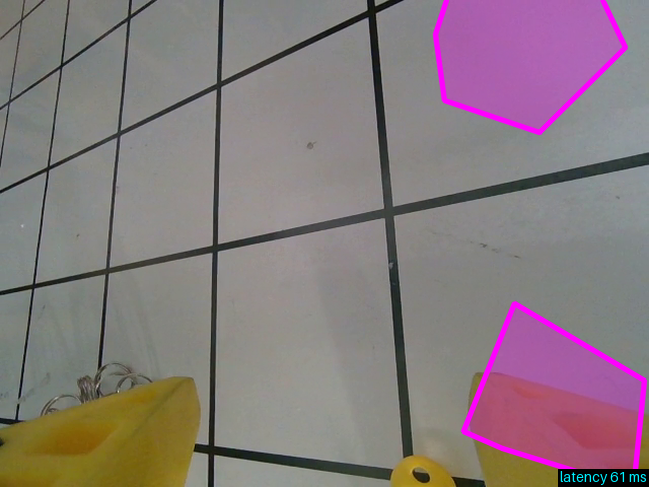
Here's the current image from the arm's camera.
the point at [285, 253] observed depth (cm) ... 19.0
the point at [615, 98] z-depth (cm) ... 13.1
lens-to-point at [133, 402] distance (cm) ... 7.7
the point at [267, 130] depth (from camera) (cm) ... 21.1
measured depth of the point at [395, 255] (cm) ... 16.1
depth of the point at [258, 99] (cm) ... 21.9
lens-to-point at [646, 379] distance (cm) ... 11.5
